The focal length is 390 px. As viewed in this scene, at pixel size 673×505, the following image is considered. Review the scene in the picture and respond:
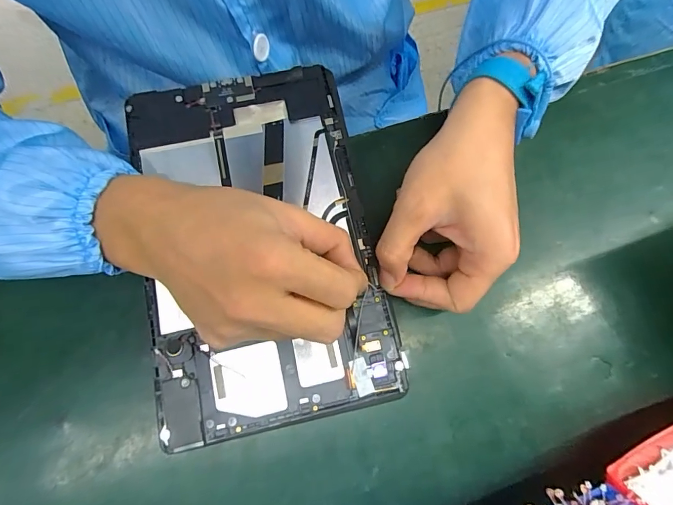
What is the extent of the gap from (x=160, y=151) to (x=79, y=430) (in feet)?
0.62

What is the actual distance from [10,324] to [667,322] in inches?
18.00

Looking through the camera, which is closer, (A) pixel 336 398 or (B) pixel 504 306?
(A) pixel 336 398

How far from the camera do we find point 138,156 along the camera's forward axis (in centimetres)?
27.4

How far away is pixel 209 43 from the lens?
0.28 metres

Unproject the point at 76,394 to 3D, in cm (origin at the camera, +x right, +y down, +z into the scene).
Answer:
(-17.0, 9.1, 25.9)

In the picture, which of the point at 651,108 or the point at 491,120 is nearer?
the point at 491,120

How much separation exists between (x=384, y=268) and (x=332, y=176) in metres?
0.08

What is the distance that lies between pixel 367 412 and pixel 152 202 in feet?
0.61

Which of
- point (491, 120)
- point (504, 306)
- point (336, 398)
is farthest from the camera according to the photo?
point (504, 306)

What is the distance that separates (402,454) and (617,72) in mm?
362

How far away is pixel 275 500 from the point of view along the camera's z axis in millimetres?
251

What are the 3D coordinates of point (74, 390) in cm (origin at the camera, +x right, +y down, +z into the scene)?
(-17.1, 8.9, 26.0)

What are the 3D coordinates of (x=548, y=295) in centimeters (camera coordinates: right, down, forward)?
(15.4, 3.1, 28.6)

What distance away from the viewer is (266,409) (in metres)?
0.24

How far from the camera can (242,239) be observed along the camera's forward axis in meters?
0.19

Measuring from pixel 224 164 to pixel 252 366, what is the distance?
139 millimetres

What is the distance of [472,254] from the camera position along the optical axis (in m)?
0.22

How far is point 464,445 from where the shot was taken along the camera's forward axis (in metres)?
0.26

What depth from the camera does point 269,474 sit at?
0.25 meters

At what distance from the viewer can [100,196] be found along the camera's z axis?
21.5cm

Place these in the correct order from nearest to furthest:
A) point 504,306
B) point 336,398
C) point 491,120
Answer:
point 491,120
point 336,398
point 504,306
